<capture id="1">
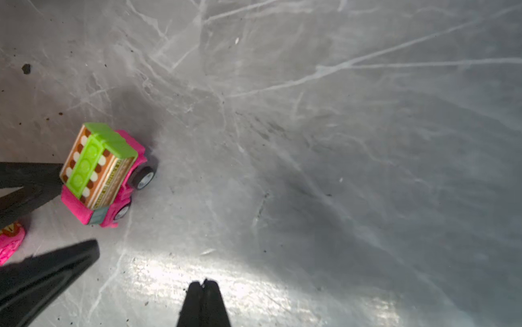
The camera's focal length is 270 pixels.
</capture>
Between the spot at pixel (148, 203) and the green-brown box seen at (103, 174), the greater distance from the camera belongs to the spot at pixel (148, 203).
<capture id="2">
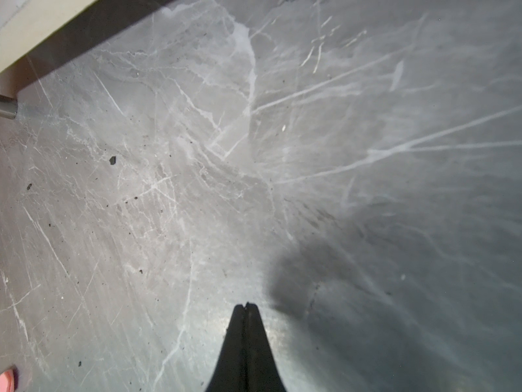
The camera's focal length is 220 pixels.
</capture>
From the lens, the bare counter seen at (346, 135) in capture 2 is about 99mm away.
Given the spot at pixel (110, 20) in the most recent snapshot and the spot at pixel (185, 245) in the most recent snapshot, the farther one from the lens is the spot at pixel (110, 20) in the most recent snapshot.
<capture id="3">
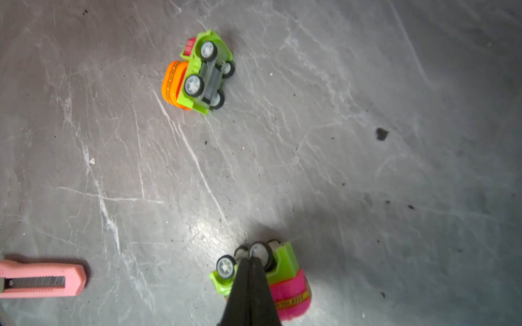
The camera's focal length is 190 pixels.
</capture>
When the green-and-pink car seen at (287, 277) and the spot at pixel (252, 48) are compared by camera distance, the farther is the spot at pixel (252, 48).
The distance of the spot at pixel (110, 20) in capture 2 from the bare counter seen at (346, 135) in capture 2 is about 219mm.
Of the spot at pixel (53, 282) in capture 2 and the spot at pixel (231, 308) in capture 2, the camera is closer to the spot at pixel (231, 308) in capture 2.
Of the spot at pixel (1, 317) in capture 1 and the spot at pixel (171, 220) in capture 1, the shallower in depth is the spot at pixel (1, 317) in capture 1.
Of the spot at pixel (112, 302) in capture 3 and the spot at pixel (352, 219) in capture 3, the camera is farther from the spot at pixel (112, 302) in capture 3.
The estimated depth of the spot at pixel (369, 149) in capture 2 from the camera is 95mm.
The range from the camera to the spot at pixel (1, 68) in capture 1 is 149mm.
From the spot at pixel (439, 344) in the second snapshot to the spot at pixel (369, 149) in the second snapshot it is 71mm.
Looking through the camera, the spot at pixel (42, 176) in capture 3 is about 194mm away.
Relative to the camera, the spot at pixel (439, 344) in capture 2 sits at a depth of 85mm.
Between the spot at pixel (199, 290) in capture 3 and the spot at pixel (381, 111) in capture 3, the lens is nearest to the spot at pixel (381, 111) in capture 3.
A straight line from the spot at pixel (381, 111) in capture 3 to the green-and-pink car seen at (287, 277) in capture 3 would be 103mm long.
